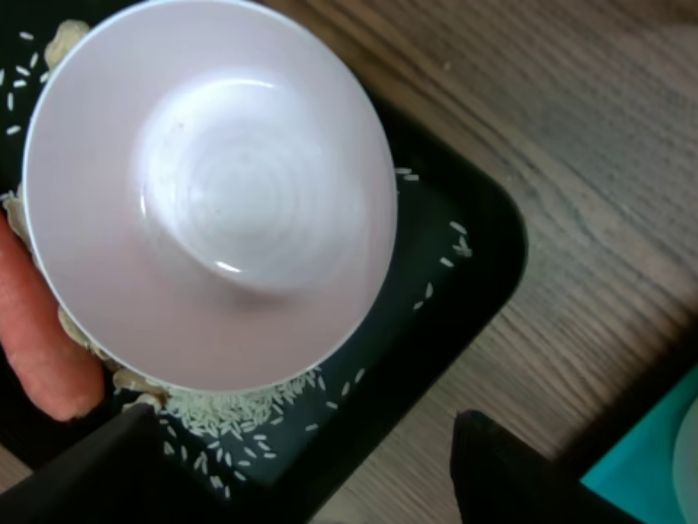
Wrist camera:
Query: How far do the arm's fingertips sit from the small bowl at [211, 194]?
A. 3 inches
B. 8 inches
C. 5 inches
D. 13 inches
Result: C.
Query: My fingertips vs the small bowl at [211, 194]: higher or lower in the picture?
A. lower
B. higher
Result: A.
